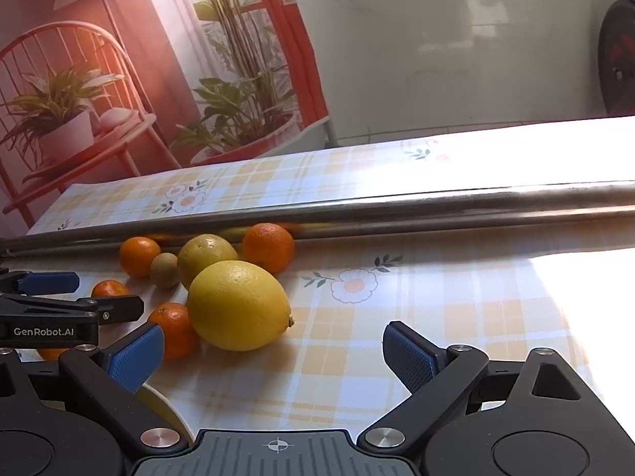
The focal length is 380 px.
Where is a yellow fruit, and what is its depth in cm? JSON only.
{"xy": [238, 307], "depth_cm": 20.9}
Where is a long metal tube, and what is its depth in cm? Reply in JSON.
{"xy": [514, 205], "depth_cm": 22.2}
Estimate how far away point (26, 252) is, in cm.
43.5
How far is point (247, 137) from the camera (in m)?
1.046
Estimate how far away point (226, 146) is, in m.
1.037
